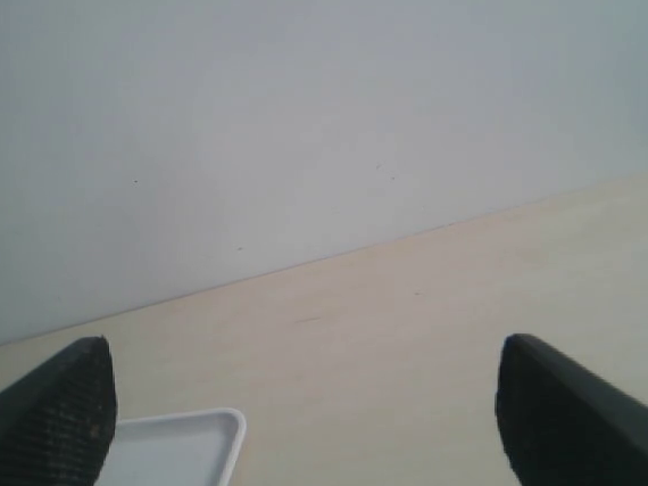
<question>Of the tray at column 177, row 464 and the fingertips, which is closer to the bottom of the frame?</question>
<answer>the tray at column 177, row 464</answer>
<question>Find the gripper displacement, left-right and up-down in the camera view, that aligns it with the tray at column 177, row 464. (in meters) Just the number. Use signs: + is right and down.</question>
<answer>[-0.096, 0.264]</answer>
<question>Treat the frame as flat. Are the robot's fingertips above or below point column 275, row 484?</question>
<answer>above</answer>
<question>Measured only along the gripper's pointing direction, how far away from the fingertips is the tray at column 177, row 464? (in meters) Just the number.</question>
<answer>0.252</answer>
